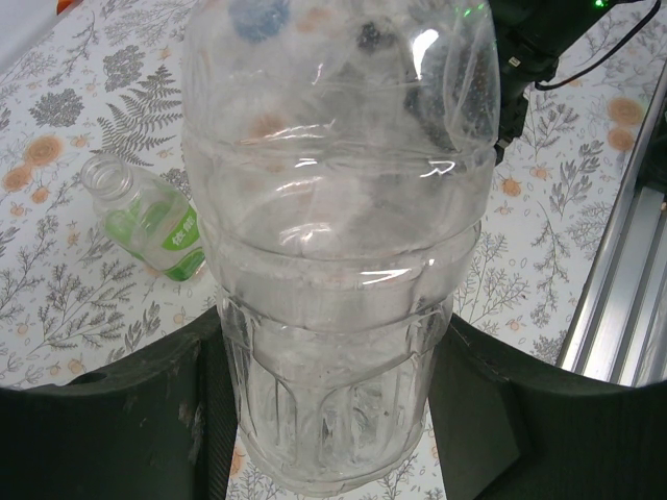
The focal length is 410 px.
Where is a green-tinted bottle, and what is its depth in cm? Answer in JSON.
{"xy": [147, 217], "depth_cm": 28.8}
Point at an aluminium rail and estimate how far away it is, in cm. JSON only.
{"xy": [615, 280], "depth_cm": 38.8}
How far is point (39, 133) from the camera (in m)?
0.47
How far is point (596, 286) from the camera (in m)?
0.39
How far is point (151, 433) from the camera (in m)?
0.07
